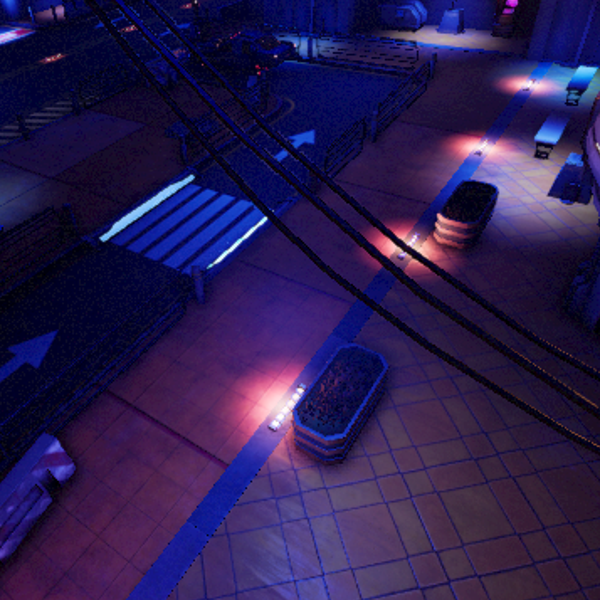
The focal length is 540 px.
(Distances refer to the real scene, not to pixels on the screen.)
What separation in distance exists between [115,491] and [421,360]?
21.4 ft

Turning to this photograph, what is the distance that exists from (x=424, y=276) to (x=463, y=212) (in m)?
2.14

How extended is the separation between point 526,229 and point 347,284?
13.8 meters

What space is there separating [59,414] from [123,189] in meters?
9.21

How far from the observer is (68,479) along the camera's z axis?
9.39 meters

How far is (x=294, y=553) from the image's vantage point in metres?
8.66

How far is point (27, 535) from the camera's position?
865 cm

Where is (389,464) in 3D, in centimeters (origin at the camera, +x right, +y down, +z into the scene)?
(148, 284, 987)

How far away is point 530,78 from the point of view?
23.3m

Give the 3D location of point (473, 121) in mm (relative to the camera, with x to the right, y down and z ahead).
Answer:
(6198, -6602, 20303)

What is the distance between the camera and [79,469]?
9553mm

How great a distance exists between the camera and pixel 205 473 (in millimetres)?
9607

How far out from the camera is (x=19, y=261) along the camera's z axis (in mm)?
13587

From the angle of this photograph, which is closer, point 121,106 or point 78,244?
point 78,244

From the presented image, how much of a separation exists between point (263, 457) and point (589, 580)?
16.7 feet

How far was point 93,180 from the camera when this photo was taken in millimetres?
17408

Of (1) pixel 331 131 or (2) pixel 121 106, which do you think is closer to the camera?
(1) pixel 331 131

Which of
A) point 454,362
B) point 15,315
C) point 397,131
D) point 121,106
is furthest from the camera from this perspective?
point 121,106

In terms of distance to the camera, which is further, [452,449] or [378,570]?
[452,449]

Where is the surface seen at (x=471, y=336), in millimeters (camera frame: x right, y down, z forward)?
(3583, 742, 12189)

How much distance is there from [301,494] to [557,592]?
3.83 m

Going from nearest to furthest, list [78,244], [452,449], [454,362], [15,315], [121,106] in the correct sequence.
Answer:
1. [454,362]
2. [452,449]
3. [15,315]
4. [78,244]
5. [121,106]

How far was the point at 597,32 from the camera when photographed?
23331mm
